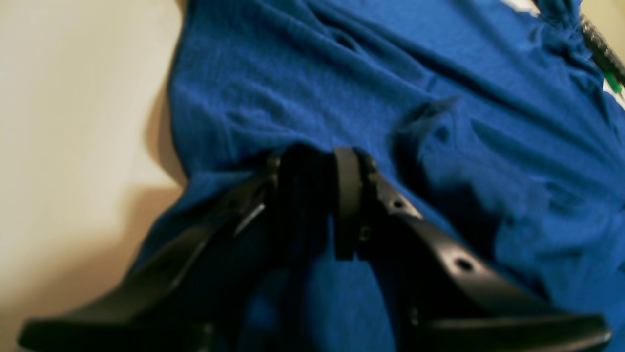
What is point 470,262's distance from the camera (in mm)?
61

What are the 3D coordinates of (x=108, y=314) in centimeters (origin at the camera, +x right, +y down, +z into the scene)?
(-3.8, 2.5, 4.8)

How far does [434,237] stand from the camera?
6.8 cm

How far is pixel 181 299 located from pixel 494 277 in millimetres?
68

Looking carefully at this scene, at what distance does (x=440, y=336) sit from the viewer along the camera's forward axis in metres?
0.039

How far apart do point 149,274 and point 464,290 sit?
67mm

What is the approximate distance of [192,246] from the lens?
6.5cm

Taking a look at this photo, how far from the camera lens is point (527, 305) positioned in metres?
0.051

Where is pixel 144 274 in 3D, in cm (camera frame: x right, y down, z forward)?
(-3.8, 2.1, 5.8)

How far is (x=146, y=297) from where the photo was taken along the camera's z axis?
5.2 centimetres

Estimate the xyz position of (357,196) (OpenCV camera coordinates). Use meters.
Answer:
(0.014, 0.006, 0.093)

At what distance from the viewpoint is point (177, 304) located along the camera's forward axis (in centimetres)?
5.5

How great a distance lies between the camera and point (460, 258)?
0.205 ft

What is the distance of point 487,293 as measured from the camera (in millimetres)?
53
